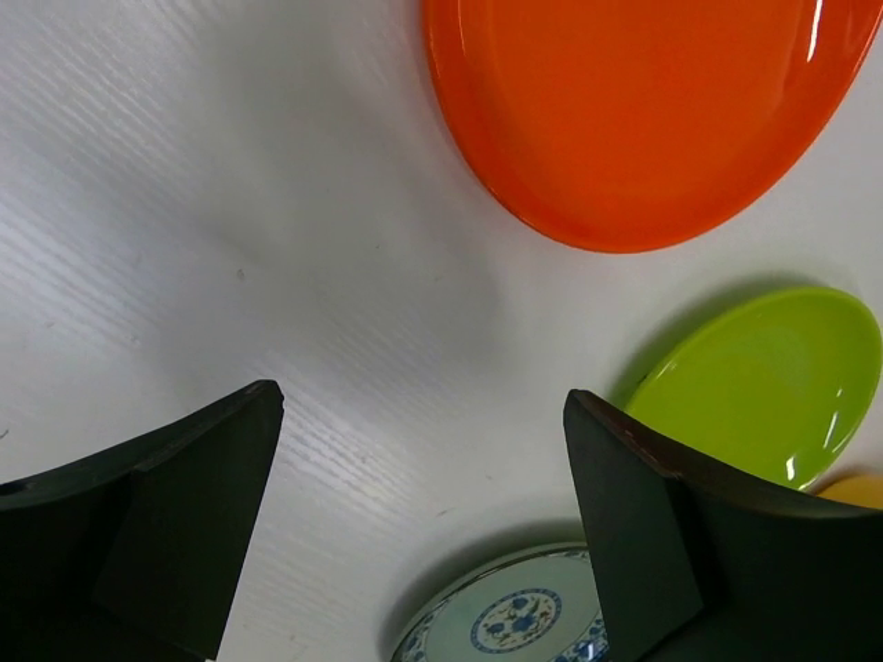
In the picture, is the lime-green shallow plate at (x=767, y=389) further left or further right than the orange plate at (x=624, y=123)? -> right
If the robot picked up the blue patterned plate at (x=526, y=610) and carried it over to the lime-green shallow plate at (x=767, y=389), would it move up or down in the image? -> up
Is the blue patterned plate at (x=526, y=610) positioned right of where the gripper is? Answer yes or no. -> yes
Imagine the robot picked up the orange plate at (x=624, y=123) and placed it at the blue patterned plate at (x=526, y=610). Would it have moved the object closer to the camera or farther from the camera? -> farther
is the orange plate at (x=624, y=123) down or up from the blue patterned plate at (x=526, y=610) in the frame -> up
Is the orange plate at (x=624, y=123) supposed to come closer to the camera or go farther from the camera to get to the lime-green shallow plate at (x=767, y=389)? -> farther
